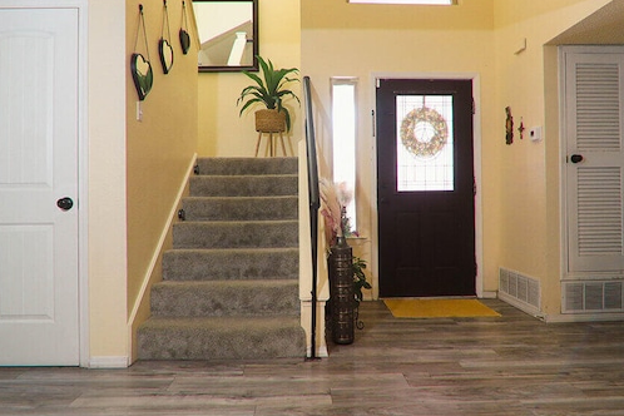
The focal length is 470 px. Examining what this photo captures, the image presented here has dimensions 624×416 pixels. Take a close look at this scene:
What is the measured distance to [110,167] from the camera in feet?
8.72

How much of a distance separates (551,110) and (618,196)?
0.85 meters

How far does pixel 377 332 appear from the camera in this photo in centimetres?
335

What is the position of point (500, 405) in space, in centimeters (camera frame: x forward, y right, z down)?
(215, 85, 89)

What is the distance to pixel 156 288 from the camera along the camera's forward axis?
300 centimetres

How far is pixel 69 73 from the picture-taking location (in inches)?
104

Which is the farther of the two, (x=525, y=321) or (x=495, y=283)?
(x=495, y=283)

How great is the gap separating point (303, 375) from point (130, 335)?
1.01 metres

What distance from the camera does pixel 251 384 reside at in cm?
241

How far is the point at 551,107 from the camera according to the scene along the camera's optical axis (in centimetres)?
361

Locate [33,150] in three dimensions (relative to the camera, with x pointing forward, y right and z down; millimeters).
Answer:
(2660, -1579, -324)

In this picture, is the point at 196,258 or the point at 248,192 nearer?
the point at 196,258

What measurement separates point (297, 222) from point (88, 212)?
1418 millimetres

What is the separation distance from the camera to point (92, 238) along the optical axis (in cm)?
266

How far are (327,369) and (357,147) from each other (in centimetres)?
239

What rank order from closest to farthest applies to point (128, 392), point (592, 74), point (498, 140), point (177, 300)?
point (128, 392)
point (177, 300)
point (592, 74)
point (498, 140)

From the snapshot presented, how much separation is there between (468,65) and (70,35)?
11.3ft

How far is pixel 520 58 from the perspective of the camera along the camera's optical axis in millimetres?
3977

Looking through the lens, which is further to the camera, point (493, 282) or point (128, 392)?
point (493, 282)

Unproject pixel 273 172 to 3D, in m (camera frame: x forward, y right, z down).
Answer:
(4.18, -0.34, -0.32)

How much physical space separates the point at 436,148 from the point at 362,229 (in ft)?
3.49

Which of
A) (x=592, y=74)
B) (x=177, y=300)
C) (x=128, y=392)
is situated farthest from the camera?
(x=592, y=74)

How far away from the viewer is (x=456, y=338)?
319 centimetres
